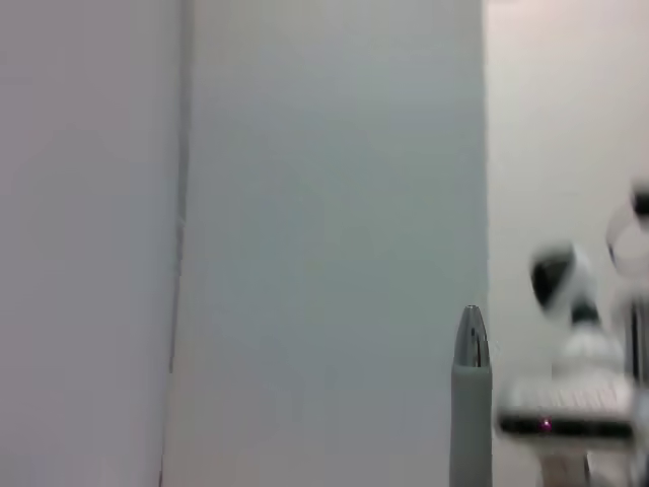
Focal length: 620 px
From this vantage point, how far off is the spot at 262,284 in inches?
31.1 in

depth from camera for the spot at 464,149
Answer in inches.
30.0 in

How far is the spot at 107,191 to the spot at 329,81 in inches?
12.5 in

How far does the spot at 591,209 lie from the point of view of this shot in inches?
98.8 in

